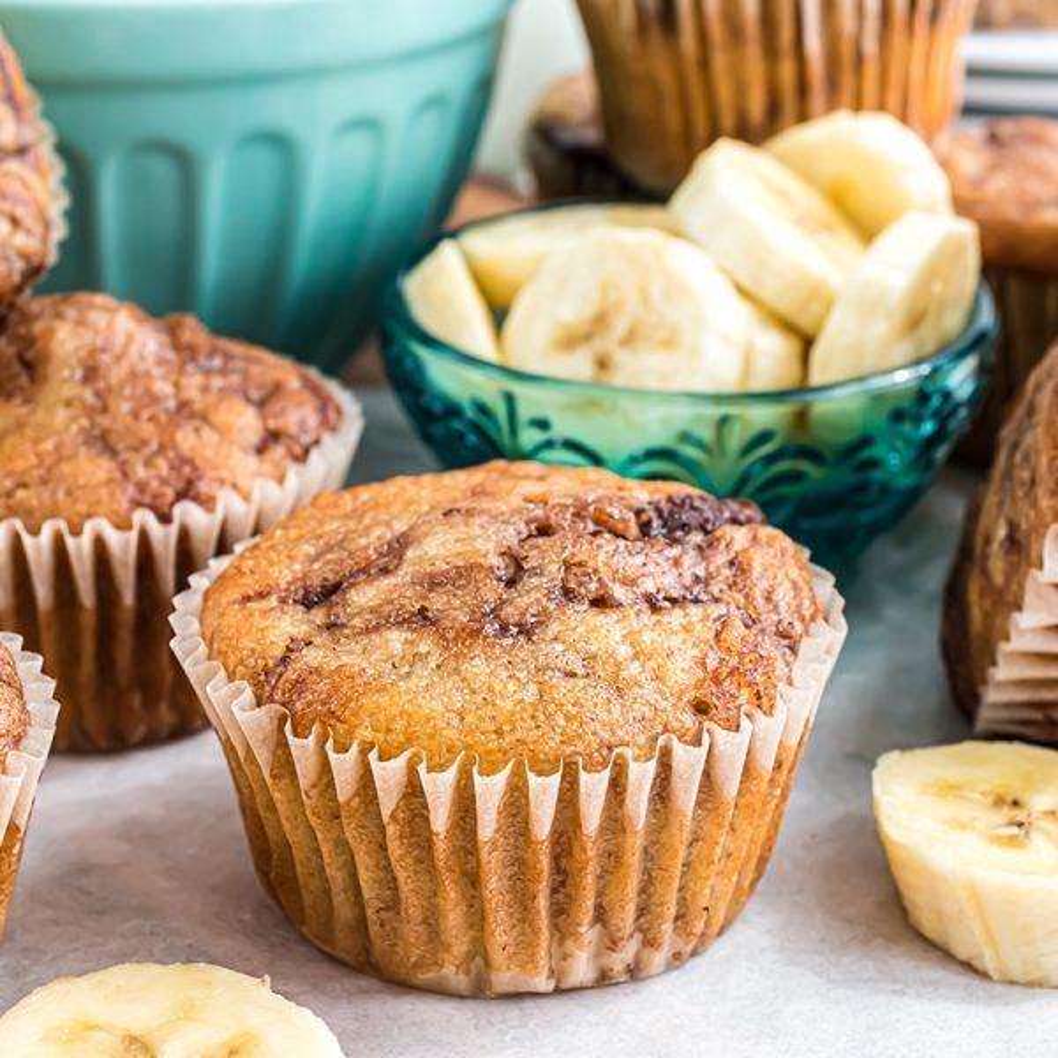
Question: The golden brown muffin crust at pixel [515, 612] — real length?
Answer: 7.1 cm

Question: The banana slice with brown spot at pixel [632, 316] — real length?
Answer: 3.3 cm

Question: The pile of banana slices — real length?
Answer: 8.0 cm

